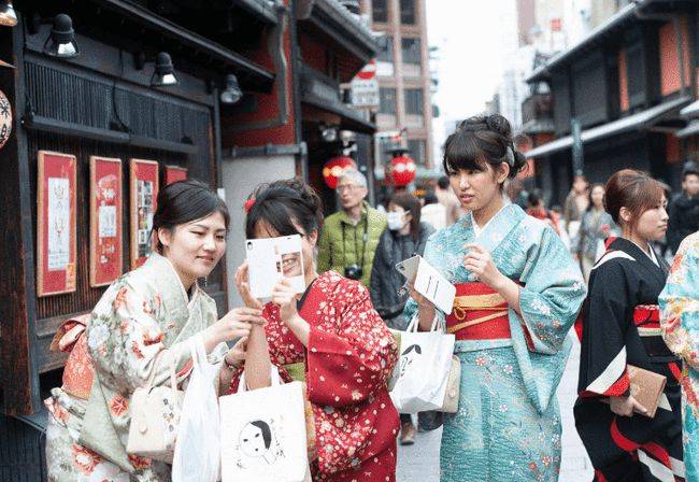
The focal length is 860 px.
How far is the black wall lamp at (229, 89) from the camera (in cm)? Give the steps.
Endpoints: (231, 73), (231, 104)
Actual span: about 35.0 cm
Span in pixels = 104 - 73 = 31 px
Distance = focal length * actual span / span in pixels = 860 * 35.0 / 31 = 971.0 cm
